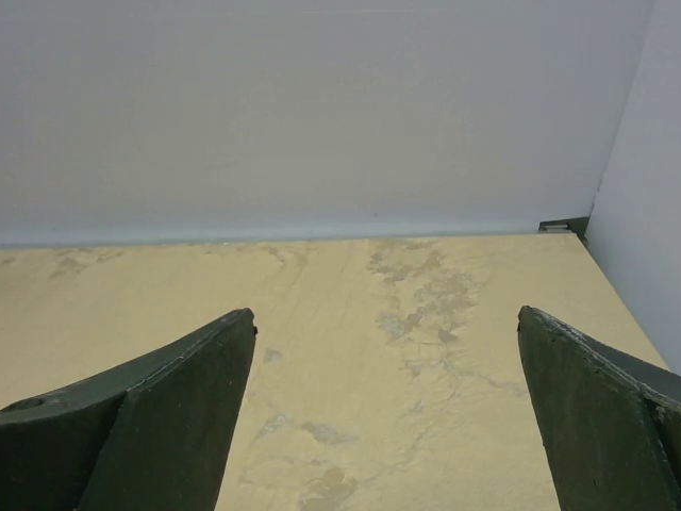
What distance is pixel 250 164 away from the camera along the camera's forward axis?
1.745 feet

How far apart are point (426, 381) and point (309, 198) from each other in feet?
0.889

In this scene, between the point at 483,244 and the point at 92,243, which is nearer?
the point at 483,244

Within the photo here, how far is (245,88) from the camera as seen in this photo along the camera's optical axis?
484mm

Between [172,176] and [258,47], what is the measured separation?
7.00 inches

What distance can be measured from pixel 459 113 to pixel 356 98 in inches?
4.32

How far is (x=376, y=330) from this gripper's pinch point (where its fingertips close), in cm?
27.7

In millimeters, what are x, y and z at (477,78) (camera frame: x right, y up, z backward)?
(141, 182, -464)

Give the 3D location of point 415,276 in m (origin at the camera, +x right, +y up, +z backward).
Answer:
(0.080, -0.022, -0.482)

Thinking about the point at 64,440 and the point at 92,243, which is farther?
the point at 92,243

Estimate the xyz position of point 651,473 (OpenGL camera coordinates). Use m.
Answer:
(0.050, -0.035, -0.068)

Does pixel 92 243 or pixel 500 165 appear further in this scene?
pixel 92 243

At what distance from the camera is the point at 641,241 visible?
1.431 feet

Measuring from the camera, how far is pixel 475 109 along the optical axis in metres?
0.481

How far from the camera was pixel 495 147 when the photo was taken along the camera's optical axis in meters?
0.505

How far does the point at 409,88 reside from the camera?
18.66 inches

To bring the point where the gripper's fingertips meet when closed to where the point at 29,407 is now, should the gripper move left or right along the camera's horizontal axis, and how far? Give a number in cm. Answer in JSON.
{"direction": "left", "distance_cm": 6.2}

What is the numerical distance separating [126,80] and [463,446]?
0.463m

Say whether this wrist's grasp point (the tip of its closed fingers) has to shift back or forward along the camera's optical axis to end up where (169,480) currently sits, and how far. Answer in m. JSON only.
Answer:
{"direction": "back", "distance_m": 0.051}

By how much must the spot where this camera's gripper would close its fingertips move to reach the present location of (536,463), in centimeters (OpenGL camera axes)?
(12.2, -11.5, -15.5)

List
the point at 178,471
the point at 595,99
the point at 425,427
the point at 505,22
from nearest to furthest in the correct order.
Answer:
the point at 178,471, the point at 425,427, the point at 505,22, the point at 595,99

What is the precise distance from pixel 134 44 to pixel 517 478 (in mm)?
502

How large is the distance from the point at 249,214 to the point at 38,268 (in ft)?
0.761

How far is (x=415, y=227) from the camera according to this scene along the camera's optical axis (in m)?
0.560

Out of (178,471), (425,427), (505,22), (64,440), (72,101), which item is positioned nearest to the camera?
(64,440)

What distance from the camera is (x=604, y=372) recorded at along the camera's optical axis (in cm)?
8.6

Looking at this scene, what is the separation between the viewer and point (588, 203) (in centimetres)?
53.6
